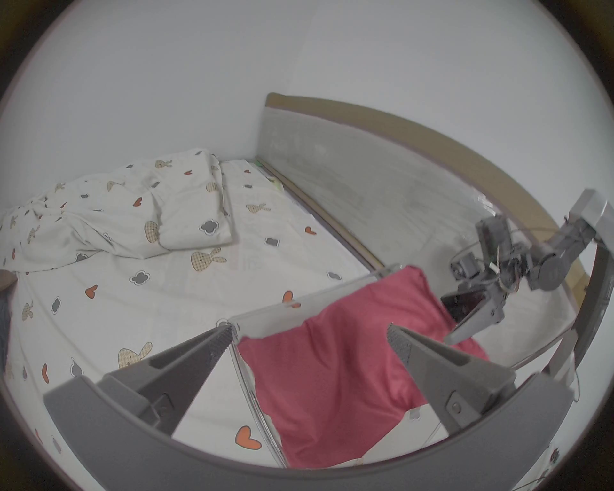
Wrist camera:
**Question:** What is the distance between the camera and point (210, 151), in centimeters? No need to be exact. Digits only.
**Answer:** 75

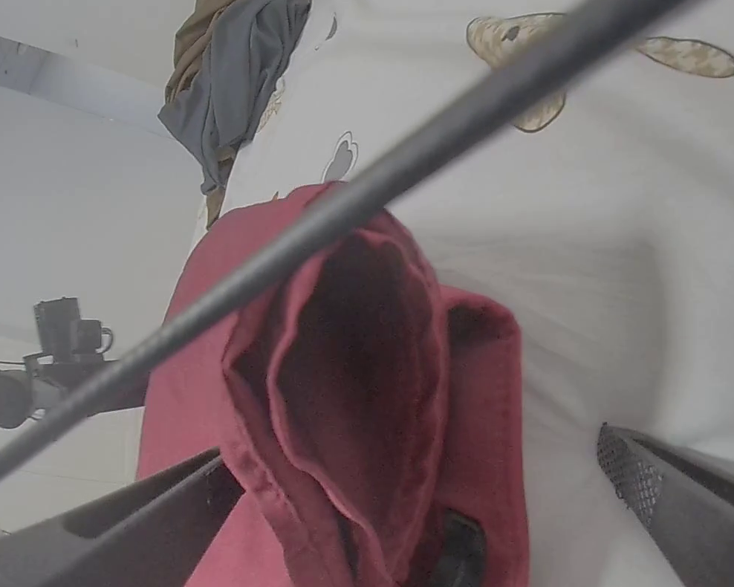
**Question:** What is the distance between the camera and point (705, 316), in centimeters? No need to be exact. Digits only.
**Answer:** 5

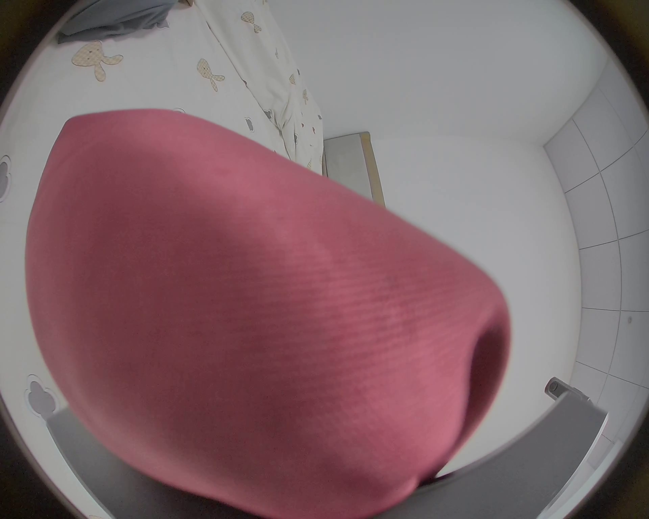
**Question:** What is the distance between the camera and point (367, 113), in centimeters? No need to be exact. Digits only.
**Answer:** 102

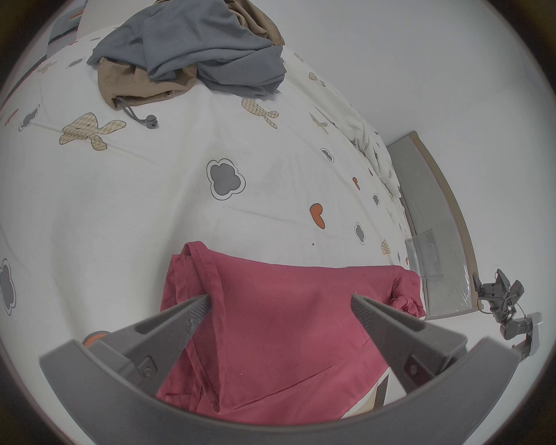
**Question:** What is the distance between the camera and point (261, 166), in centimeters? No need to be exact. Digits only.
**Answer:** 19

